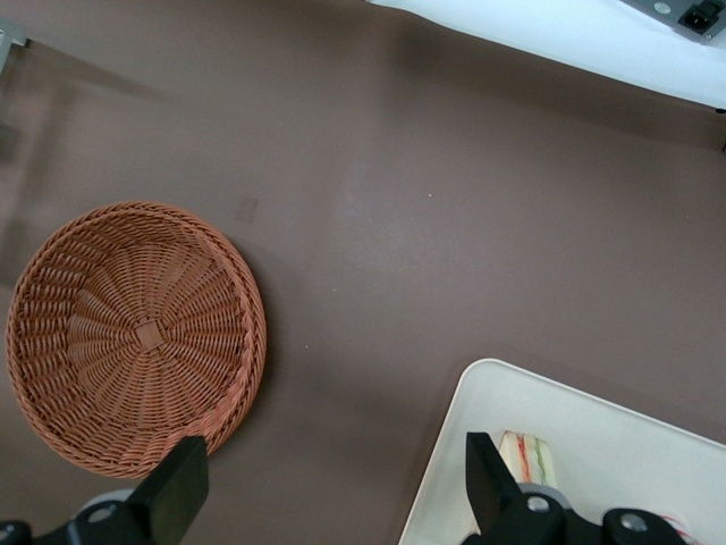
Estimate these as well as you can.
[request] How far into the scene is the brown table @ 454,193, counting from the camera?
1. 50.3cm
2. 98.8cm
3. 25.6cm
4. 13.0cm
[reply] 1.
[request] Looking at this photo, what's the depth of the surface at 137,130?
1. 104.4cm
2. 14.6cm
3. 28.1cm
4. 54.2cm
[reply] 4.
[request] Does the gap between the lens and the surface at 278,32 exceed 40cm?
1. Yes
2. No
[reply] 1.
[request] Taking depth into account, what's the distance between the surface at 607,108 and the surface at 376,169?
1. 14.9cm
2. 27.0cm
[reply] 2.
